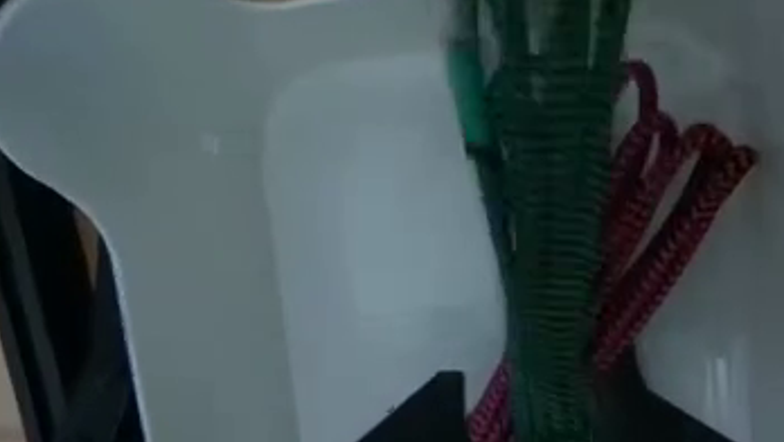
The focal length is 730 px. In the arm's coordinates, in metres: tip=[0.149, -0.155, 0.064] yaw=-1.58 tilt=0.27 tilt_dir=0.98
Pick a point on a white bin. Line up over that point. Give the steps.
White bin: at (197, 210)
Where the gripper would land: (567, 335)
Offset right in the image ≈ -0.095 m
Offset up in the image ≈ 0.022 m
Image right, in the arm's axes = (cos(yaw), sin(yaw)) = (cos(-1.58), sin(-1.58)) = (-0.009, -1.000)
Image up, in the arm's axes = (-sin(yaw), cos(yaw)) = (1.000, -0.009)
Move = offset right × image right + offset up × image up = -0.095 × (-0.009, -1.000) + 0.022 × (1.000, -0.009) = (0.023, 0.095) m
New position = tip + move = (0.149, -0.155) + (0.023, 0.095) = (0.172, -0.060) m
Distance to move = √(0.023² + 0.095²) = 0.098 m
Lined up before moving (within 0.02 m)? 0.098 ≥ 0.02, so no
